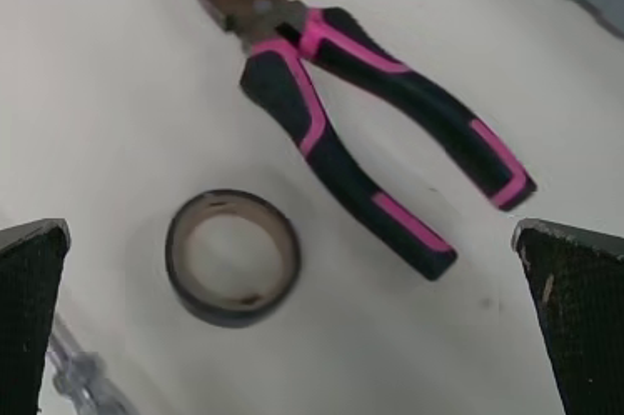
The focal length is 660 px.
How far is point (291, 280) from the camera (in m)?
0.20
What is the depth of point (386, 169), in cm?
22.6
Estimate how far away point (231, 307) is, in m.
0.20
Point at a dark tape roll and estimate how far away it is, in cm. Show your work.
Location: (226, 312)
Edge pixels: (181, 208), (278, 304)
Apparent size = √((278 - 181)² + (304 - 208)²) = 136 px
Actual size ≈ 4.4 cm
Distance from the camera = focal length × actual size / apparent size = 660 × 4.4 / 136 = 21.4 cm
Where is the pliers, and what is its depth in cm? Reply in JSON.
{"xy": [282, 32], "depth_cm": 23.2}
